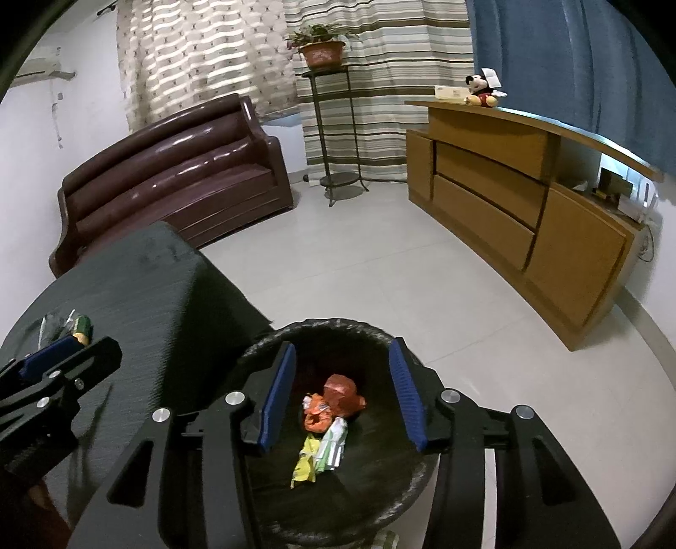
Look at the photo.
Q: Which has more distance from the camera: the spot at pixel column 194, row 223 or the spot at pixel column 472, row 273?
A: The spot at pixel column 194, row 223
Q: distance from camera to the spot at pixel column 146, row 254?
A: Roughly 0.36 m
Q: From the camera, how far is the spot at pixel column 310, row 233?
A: Roughly 1.47 m
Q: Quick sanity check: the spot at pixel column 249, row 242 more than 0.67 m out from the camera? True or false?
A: True
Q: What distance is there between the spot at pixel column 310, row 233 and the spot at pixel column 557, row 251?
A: Roughly 1.23 m
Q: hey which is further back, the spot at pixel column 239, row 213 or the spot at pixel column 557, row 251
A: The spot at pixel column 239, row 213
